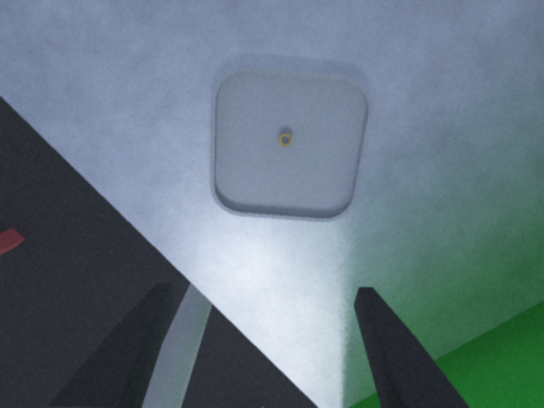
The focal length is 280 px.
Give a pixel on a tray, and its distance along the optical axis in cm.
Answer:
[312, 153], 37.5 cm

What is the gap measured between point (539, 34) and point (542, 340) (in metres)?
0.467

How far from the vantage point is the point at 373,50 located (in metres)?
0.340

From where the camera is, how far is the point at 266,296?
0.448 m

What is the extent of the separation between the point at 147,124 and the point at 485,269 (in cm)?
54.4

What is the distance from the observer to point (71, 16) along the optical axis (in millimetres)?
327

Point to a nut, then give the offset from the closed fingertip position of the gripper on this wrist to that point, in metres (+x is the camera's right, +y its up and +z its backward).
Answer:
(288, 142), offset (0.025, 0.126, -0.219)

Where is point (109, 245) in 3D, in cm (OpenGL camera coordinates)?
(-80.6, -20.9, -138.2)

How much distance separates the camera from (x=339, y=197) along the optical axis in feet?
1.293

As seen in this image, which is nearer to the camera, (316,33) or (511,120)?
(316,33)

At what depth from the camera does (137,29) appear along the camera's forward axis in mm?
331

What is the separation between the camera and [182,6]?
325 mm

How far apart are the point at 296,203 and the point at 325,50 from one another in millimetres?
198

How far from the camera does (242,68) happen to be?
0.332m

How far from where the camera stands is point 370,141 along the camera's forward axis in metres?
0.374

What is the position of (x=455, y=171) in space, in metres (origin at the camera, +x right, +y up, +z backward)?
(0.256, 0.045, -0.387)

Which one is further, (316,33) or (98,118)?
(98,118)

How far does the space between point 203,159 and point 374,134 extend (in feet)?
0.765

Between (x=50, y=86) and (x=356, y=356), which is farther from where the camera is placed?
(x=356, y=356)
